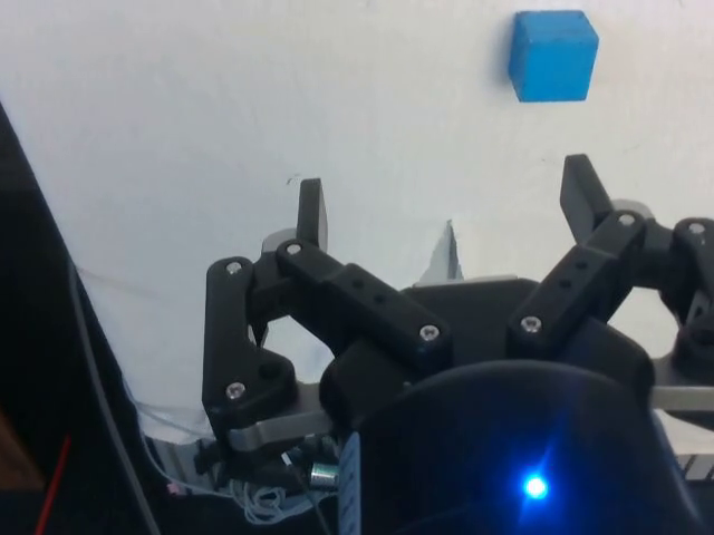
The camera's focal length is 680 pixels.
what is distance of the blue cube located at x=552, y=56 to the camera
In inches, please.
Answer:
19.0 in.
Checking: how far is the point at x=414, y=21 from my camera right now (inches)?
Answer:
20.3 in.
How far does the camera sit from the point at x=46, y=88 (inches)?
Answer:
21.7 in.
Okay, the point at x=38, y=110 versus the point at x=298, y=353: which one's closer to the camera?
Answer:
The point at x=38, y=110.
